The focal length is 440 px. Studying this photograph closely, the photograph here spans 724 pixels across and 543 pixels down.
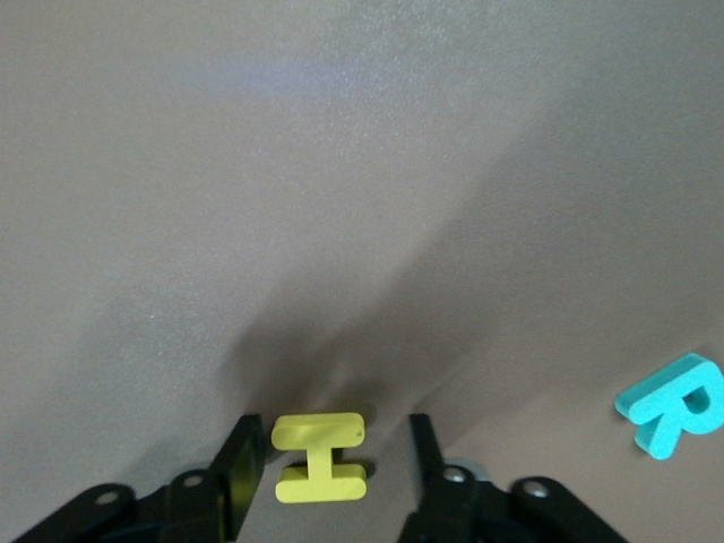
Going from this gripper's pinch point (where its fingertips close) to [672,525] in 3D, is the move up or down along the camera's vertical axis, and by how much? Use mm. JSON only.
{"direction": "down", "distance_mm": 37}

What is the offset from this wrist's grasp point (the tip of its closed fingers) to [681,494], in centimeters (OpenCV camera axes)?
(13.1, 2.4, 0.1)

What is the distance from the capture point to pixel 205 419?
155mm

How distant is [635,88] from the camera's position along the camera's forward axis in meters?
0.14

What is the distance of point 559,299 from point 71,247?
16.4 cm

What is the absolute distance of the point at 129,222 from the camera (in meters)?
0.14

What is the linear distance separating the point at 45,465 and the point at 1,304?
0.06 meters

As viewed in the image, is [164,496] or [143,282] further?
[143,282]

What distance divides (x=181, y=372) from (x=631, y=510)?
175 millimetres

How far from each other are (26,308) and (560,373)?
0.607 feet

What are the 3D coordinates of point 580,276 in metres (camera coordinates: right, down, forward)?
(0.074, 0.001, 0.148)

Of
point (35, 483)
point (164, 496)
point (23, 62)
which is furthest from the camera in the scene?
point (35, 483)

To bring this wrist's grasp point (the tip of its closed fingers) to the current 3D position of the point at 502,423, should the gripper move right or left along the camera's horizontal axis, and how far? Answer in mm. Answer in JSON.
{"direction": "right", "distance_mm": 61}

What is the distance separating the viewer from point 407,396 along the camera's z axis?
0.15 m

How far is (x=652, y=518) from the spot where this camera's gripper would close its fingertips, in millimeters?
126

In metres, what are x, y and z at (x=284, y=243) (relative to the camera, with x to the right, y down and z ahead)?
(-0.026, -0.010, 0.144)

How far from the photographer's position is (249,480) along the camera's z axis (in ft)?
0.47

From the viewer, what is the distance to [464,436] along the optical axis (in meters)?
0.16

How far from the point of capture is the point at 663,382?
0.15 m

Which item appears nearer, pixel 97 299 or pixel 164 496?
pixel 164 496

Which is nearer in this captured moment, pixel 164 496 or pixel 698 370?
pixel 164 496

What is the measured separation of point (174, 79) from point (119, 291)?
0.232 ft

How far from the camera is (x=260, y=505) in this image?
162 millimetres

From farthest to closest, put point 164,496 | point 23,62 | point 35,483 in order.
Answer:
1. point 35,483
2. point 23,62
3. point 164,496

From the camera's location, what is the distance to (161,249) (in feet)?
0.47

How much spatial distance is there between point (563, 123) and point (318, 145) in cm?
7.9

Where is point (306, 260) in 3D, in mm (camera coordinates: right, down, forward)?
(-19, -4, 145)
